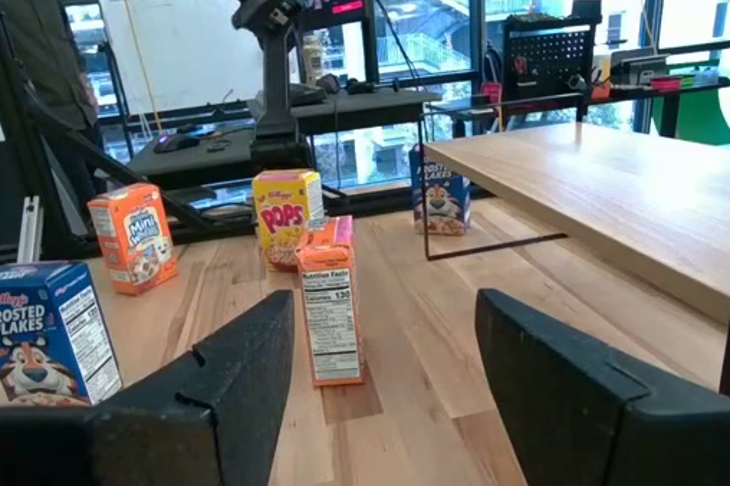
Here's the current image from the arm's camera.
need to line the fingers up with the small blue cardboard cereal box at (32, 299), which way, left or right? left
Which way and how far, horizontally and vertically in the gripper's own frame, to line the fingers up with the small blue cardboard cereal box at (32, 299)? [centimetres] left 23.8, down 11.1
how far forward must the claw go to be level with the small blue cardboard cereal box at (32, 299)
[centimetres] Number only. 19.9
